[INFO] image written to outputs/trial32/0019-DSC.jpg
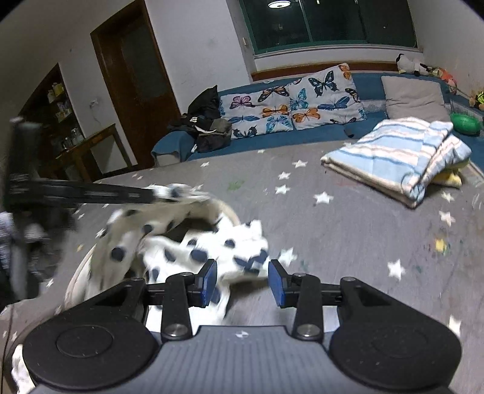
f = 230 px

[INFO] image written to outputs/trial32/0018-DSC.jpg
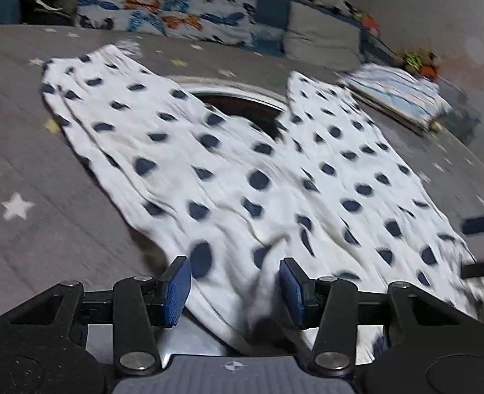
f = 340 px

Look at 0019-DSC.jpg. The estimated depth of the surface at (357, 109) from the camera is 144 centimeters.
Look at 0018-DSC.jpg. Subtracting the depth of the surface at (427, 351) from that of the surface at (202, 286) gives 13 centimeters.
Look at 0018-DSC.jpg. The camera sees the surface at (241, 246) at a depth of 21 centimeters.
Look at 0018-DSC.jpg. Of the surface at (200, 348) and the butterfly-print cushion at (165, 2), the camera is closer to the surface at (200, 348).
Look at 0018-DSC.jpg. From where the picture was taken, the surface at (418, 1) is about 191 centimeters away.
